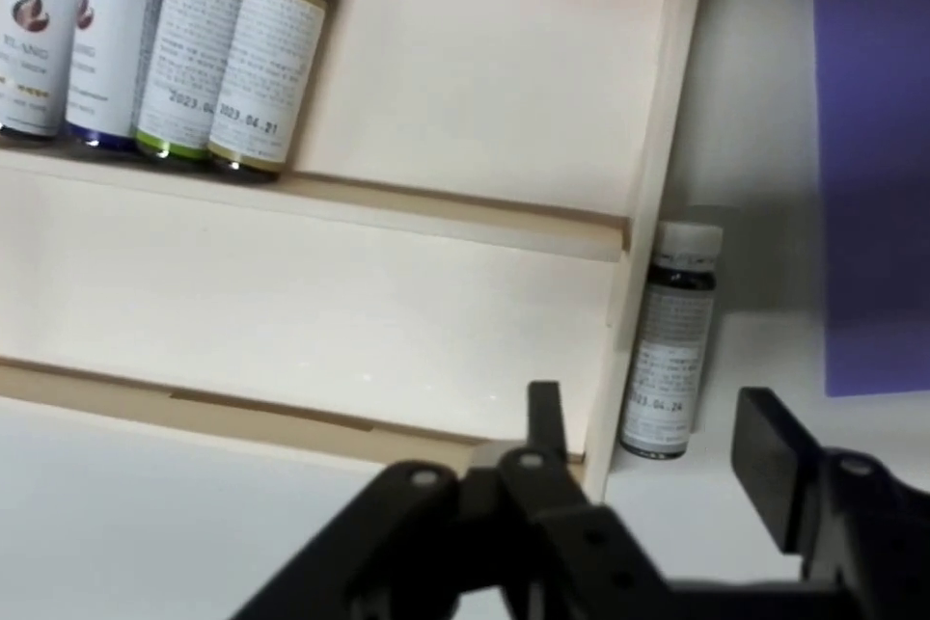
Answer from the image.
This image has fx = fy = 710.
Question: Any idea how wide the white cap is, in centimetres?
Answer: around 2.1 cm

Question: Out of the light-wood tray and the pale table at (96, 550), which one is the farther away?
Answer: the pale table

Question: distance from camera to the white cap, in centimetres?
Answer: around 22.0 cm

